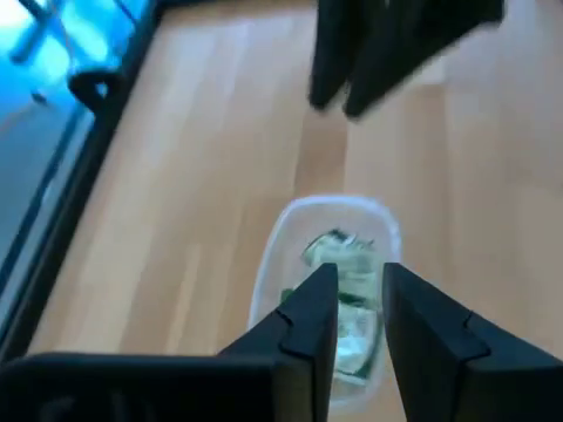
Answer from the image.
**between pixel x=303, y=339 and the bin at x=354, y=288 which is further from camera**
The bin at x=354, y=288.

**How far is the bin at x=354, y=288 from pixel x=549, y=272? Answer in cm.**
14.2 cm.

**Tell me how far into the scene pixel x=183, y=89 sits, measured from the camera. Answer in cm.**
47.8 cm.

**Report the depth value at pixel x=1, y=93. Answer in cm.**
223.3 cm.

